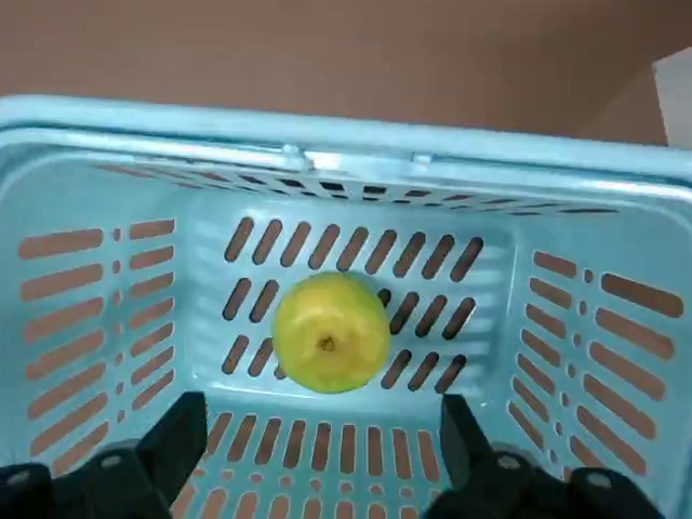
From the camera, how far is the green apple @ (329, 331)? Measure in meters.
0.267 meters
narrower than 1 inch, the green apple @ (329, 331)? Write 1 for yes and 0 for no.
0
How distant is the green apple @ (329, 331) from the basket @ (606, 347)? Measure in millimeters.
155 millimeters
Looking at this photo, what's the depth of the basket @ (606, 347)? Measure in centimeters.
22.0 centimeters
